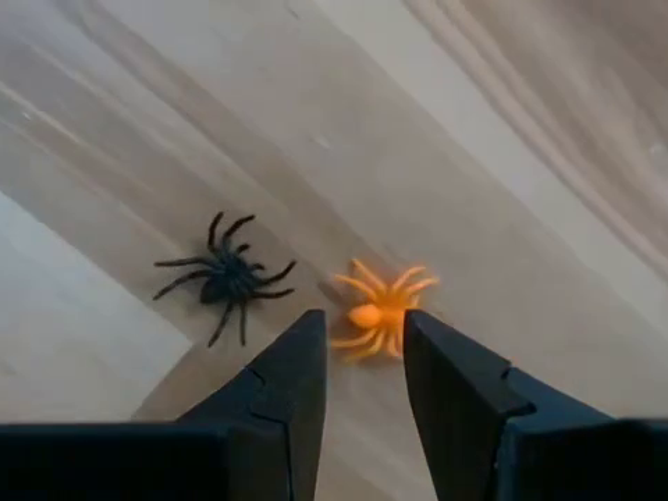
**Question:** Gust hitting the black spider near (224,276) on its outward-facing side: would it move left or right in the photo?
**Answer:** Right.

**Question:** An arrow in the image starts at the black spider near (224,276) and ends at the orange spider near (379,309). Ignoring vertical movement, which way does it point, right or left?
**Answer:** Right.

